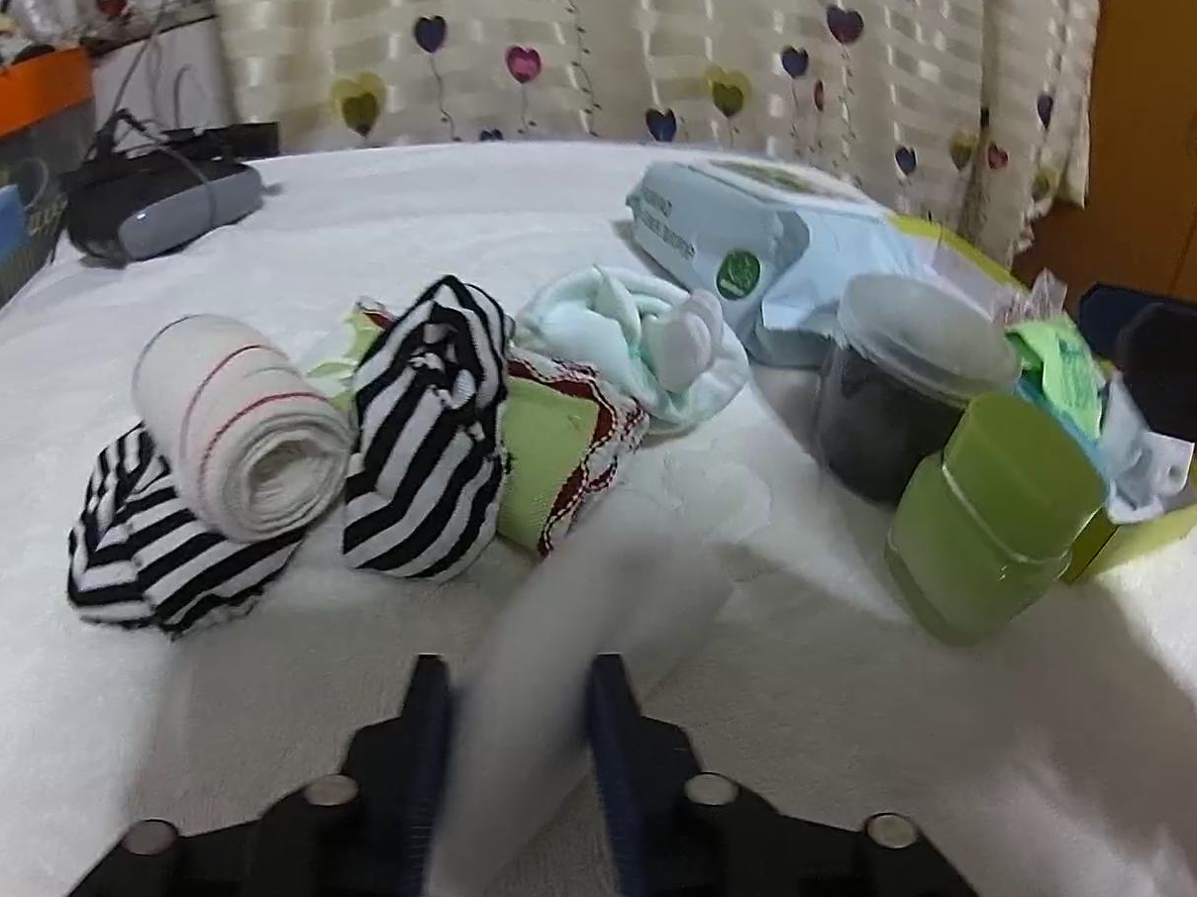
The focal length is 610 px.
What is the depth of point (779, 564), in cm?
16.6
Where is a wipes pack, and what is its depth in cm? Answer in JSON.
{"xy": [769, 236], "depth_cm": 21.4}
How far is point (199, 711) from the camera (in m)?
0.132
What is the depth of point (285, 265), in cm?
30.3
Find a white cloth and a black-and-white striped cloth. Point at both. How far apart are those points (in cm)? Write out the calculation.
White cloth: at (252, 447), depth ≈ 13.5 cm
Black-and-white striped cloth: at (428, 464), depth ≈ 13.4 cm
Offset in the image plane ≈ 4.3 cm
Depth offset = 13.5 - 13.4 = 0.1 cm
Straight-line distance = sqrt(offset in the image plane^2 + depth offset^2) = sqrt(4.3^2 + 0.1^2) = 4.3 cm
